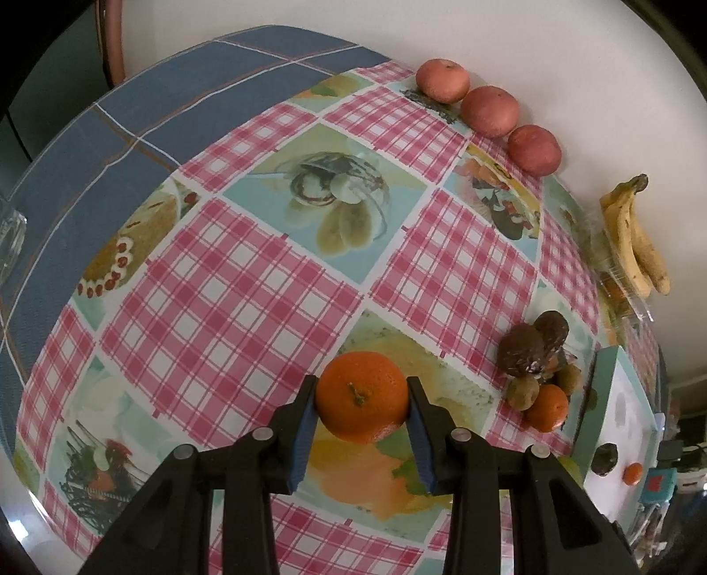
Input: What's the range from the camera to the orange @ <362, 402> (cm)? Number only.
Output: 9.2
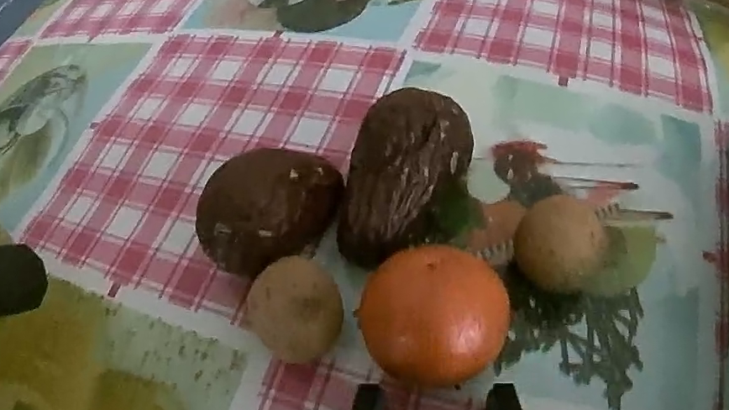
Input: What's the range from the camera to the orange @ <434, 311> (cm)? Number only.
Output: 10.9
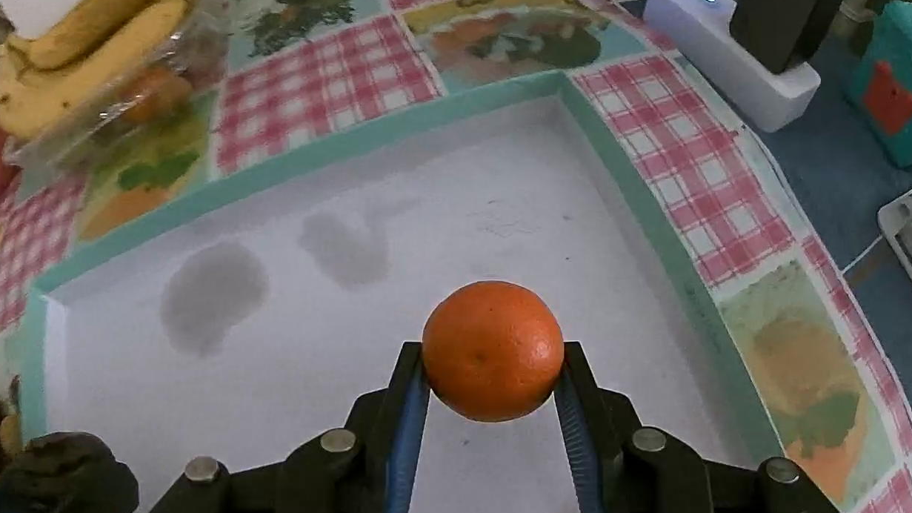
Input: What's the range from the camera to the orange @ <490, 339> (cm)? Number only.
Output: 10.0
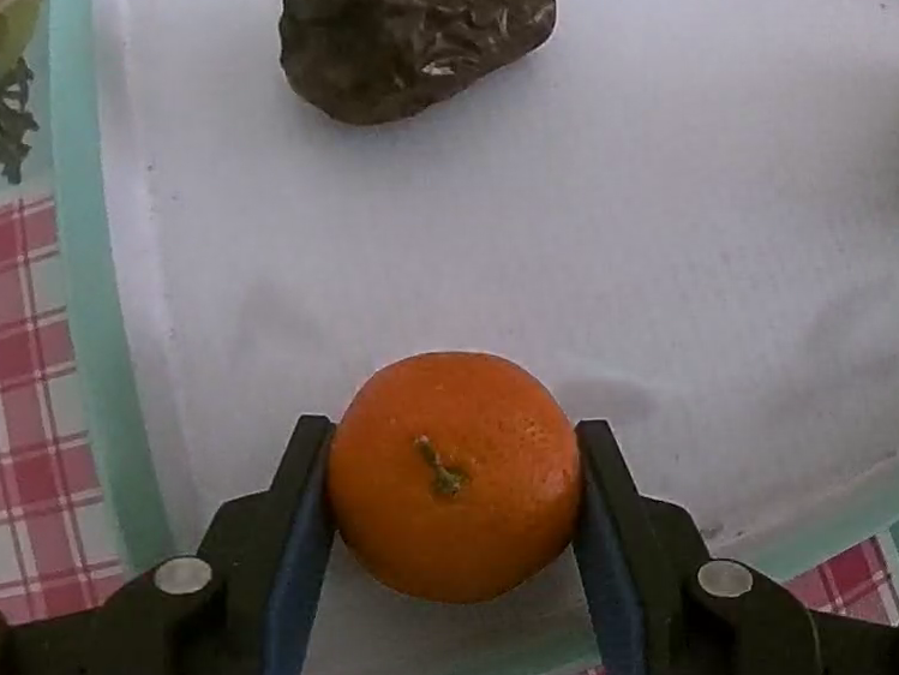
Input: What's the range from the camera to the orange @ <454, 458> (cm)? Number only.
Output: 9.6
